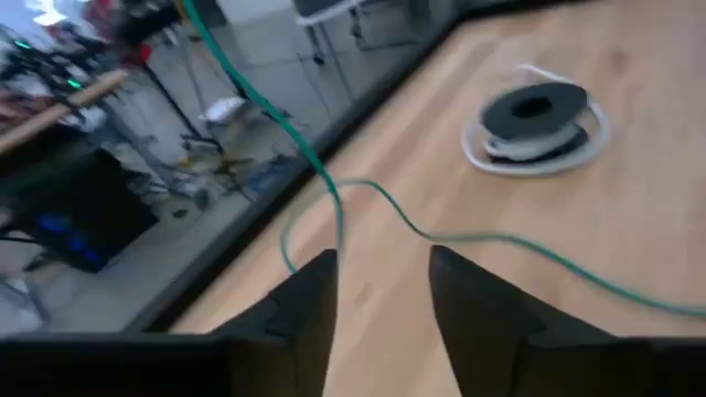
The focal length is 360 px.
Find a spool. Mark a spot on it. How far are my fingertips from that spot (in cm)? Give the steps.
Where the fingertips would meet: pixel (389, 264), depth: about 11.0 cm
Spool: pixel (541, 143), depth: about 22.6 cm
Forward = object depth - fingertip depth = 22.6 - 11.0 = 11.6 cm
Right of the fingertips: about 10.8 cm
Down from the fingertips: about -5.6 cm
Straight-line distance = sqrt(forward^2 + right^2 + down^2) = sqrt(11.6^2 + 10.8^2 + (-5.6)^2) = 16.8 cm
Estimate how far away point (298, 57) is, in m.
3.64
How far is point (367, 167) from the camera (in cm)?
32.7
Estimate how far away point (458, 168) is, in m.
0.28
